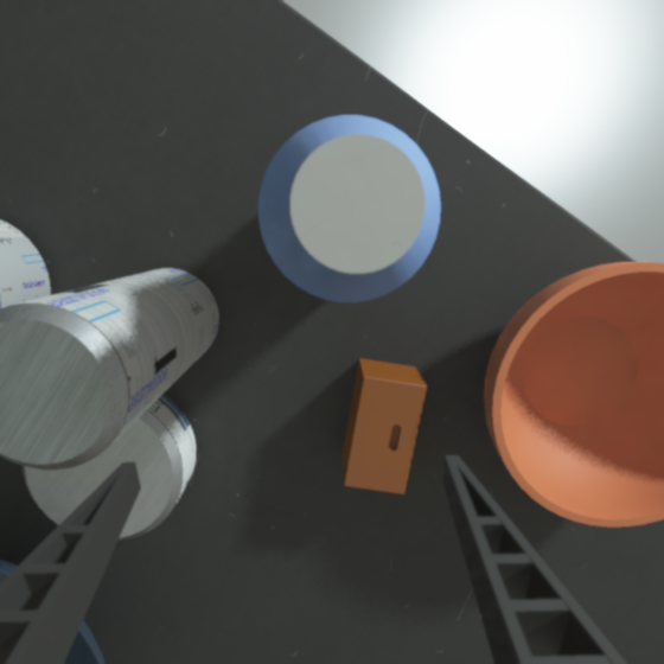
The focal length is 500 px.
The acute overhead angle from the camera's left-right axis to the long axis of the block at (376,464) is 81°.
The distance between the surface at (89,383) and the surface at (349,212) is 9.3 centimetres.
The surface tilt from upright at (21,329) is 90°.
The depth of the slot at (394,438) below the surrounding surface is 0.4 centimetres.
